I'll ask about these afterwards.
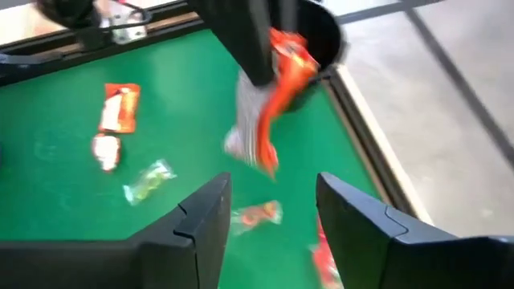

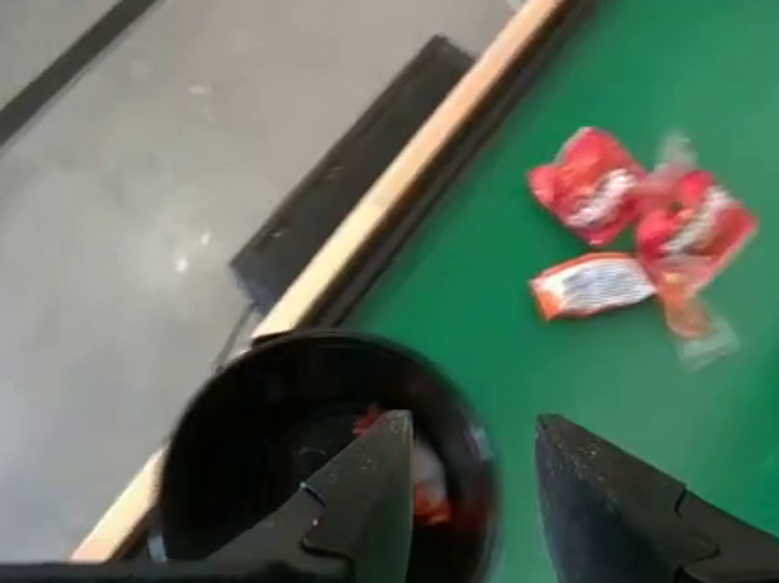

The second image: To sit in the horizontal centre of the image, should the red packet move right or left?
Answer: left
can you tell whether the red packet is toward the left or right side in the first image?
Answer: left
